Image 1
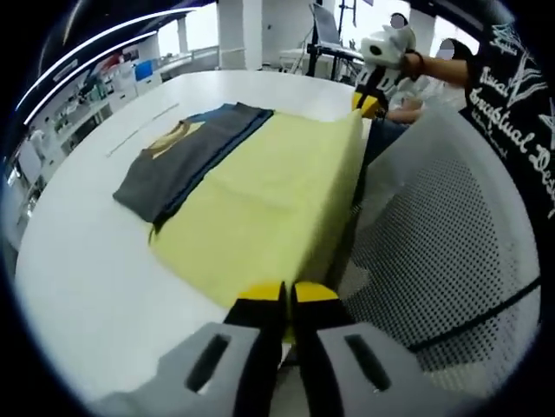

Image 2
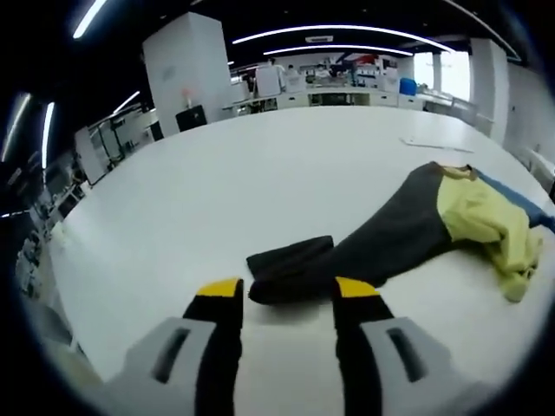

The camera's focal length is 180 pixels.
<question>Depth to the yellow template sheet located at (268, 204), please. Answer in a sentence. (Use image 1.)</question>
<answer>The yellow template sheet located at (268, 204) sits about 21.9 centimeters away.</answer>
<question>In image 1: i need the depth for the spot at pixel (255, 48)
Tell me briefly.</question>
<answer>Close to 318.8 centimeters.</answer>
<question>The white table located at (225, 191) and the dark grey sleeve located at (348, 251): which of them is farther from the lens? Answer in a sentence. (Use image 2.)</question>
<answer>The farther one is the white table.</answer>
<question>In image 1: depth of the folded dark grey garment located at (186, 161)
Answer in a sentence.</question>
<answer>It's about 26.3 centimeters away.</answer>
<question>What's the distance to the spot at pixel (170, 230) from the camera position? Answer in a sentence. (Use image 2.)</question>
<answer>The camera is 25.2 centimeters from the spot at pixel (170, 230).</answer>
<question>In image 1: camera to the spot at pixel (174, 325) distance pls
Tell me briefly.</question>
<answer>Roughly 12.6 centimeters from the viewpoint.</answer>
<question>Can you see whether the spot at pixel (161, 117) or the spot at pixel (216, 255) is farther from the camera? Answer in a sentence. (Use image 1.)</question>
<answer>The spot at pixel (161, 117) is the farther one.</answer>
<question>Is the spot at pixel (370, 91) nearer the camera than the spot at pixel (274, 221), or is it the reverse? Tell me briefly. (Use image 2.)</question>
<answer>Looks like the spot at pixel (274, 221).</answer>
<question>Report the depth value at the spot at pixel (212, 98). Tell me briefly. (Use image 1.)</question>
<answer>45.9 centimeters, roughly.</answer>
